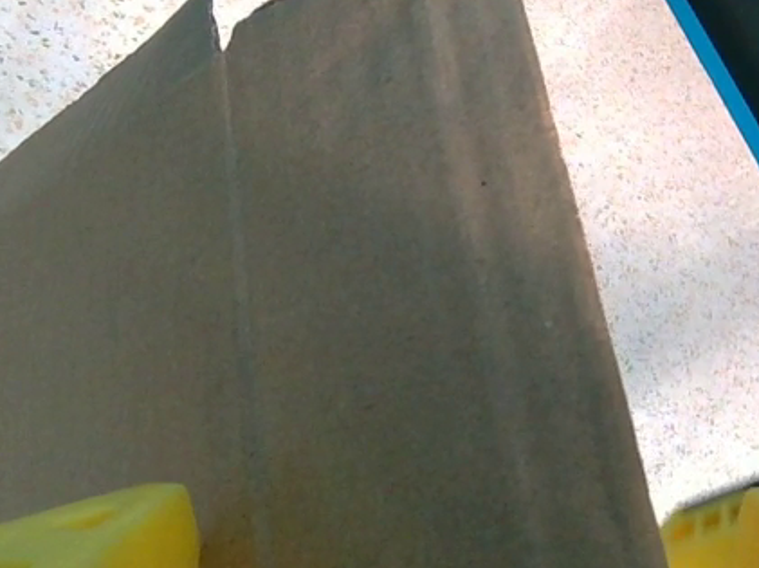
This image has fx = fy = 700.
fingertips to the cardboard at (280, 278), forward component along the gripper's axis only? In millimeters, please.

23 mm

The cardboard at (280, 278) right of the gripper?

nope

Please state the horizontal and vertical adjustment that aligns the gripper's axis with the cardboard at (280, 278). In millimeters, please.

27 mm to the left, 24 mm up

